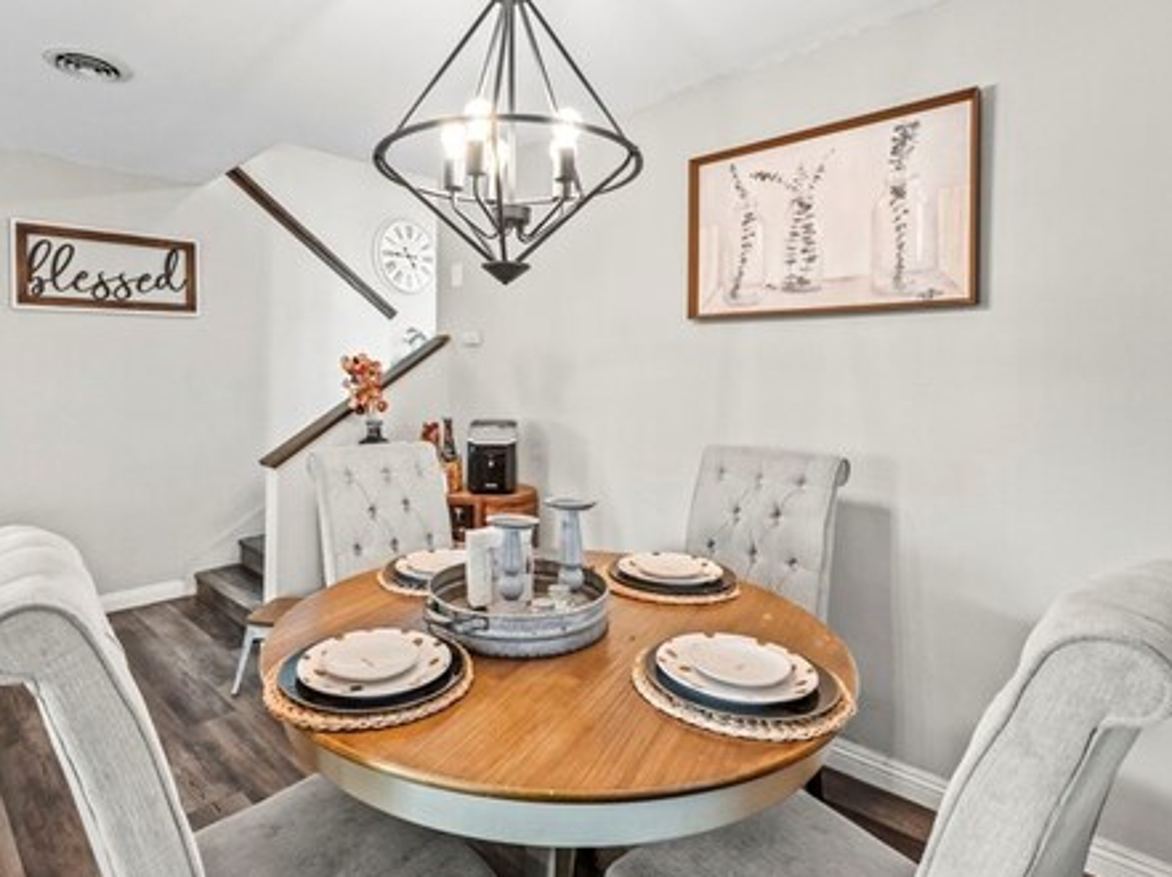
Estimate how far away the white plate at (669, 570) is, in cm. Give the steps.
Edges: (617, 568), (722, 568)
Real span ~ 27.3 cm
Span in the image = 722 - 617 = 105 px
Focal length ~ 690 px
Distance = focal length * real span / span in the image = 690 * 27.3 / 105 = 179.4 cm
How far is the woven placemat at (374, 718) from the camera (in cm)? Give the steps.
Edges: (261, 697), (472, 681)
Real span ~ 33.6 cm
Span in the image = sqrt((472 - 261)**2 + (697 - 681)**2) = 212 px
Distance = focal length * real span / span in the image = 690 * 33.6 / 212 = 109.4 cm
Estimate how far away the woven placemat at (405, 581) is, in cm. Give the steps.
Edges: (381, 568), (425, 597)
Real span ~ 13.2 cm
Span in the image = sqrt((425 - 381)**2 + (597 - 568)**2) = 53 px
Distance = focal length * real span / span in the image = 690 * 13.2 / 53 = 171.8 cm
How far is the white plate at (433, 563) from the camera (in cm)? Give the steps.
Edges: (394, 565), (465, 559)
Real span ~ 18.8 cm
Span in the image = sqrt((465 - 394)**2 + (565 - 559)**2) = 71 px
Distance = focal length * real span / span in the image = 690 * 18.8 / 71 = 182.7 cm
